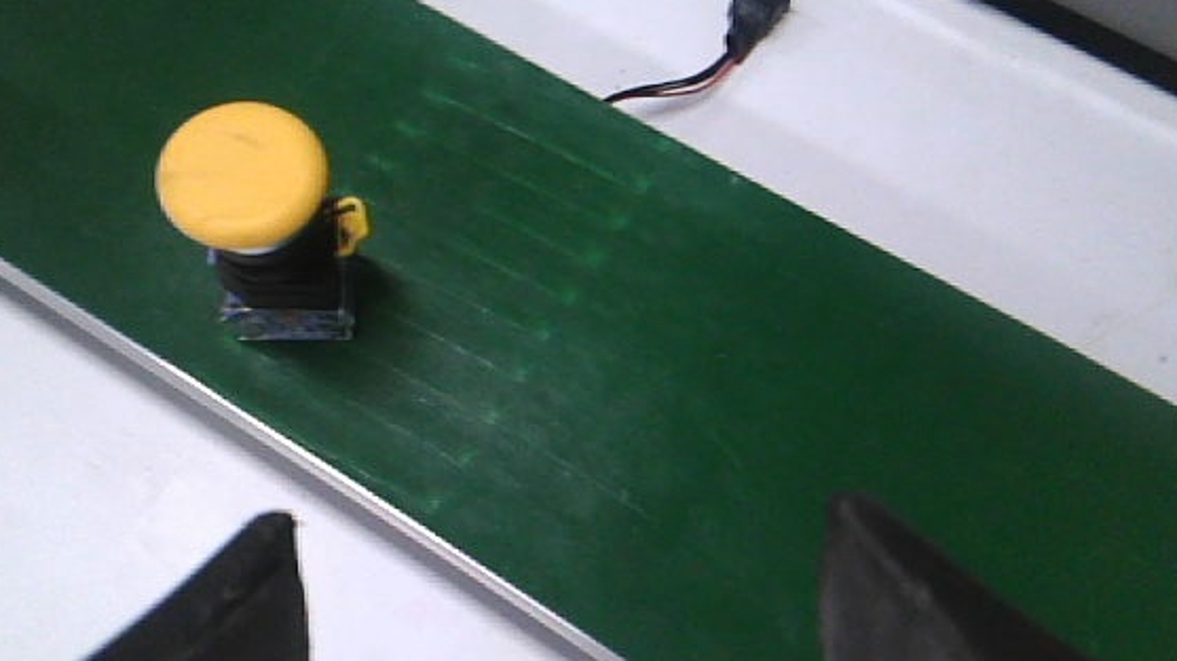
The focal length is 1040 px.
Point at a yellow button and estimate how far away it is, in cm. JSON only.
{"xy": [246, 163], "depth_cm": 22.8}
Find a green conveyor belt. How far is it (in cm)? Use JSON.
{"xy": [620, 370], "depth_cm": 30.2}
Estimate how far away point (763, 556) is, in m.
0.28
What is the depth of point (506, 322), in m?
0.31
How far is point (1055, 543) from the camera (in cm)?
28.8
